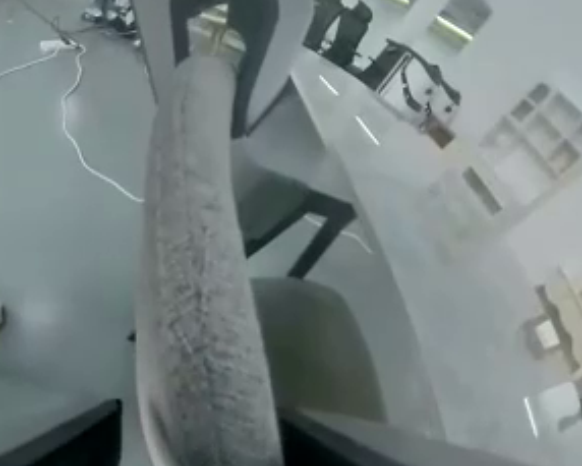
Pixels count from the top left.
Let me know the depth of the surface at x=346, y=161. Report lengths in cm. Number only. 40
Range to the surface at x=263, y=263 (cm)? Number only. 140
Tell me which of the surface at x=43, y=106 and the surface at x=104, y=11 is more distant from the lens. surface at x=104, y=11
